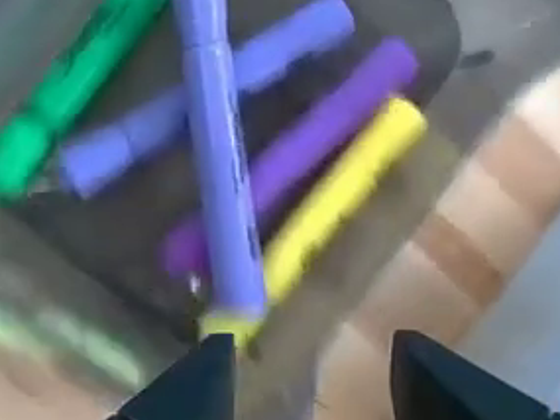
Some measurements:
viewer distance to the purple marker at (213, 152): 8 inches
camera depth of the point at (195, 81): 8 inches
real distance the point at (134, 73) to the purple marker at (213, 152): 2 inches
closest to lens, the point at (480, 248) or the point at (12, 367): The point at (12, 367)
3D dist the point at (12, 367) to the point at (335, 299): 5 inches
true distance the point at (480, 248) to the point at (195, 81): 6 inches
